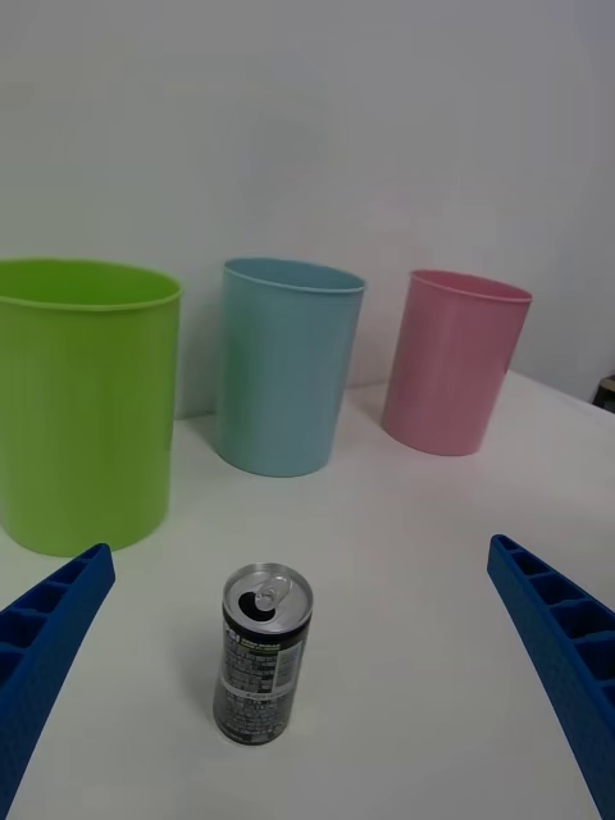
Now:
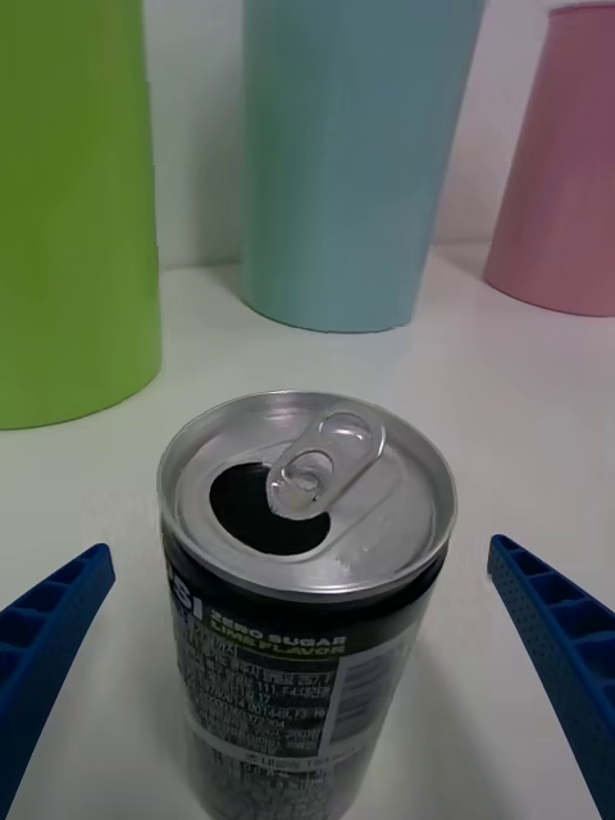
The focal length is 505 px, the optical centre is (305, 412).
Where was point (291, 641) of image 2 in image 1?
[264, 646]
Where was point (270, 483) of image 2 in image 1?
[256, 598]
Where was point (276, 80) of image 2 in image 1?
[243, 338]
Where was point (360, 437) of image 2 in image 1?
[284, 580]
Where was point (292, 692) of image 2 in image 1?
[264, 664]
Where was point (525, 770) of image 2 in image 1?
[358, 714]
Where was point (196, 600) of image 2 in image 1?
[237, 635]
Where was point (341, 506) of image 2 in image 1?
[279, 606]
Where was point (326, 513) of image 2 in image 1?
[274, 608]
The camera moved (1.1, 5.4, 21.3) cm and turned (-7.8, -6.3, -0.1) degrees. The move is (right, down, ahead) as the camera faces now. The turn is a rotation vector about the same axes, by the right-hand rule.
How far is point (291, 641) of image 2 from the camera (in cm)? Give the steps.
Same point in image 1: (264, 646)
Lens distortion: small
Corrected for the turn = (264, 646) rotated by (7.8, 6.3, 0.1) degrees = (320, 566)
Parallax in y = 566 - 641 = -75 px
Pixels from centre = 566 - 412 = 154 px
Depth = (focal length · move down - pixels from centre · move ahead) / parallax = (505 · 5.4 - 154 · 21.3) / (-75) = (2727 - 3280.2) / (-75) = -553.2 / (-75) = 7.4 cm
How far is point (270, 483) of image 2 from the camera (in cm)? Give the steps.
Same point in image 1: (256, 598)
Lens distortion: small
Corrected for the turn = (256, 598) rotated by (7.8, 6.3, 0.1) degrees = (312, 522)
Parallax in x = 312 - 270 = 42 px
Pixels from centre = 312 - 305 = 7 px
Depth = (focal length · move right - pixels from centre · move ahead) / parallax = (505 · 1.1 - 7 · 21.3) / 42 = (555.5 - 149.1) / 42 = 406.4 / 42 = 9.7 cm
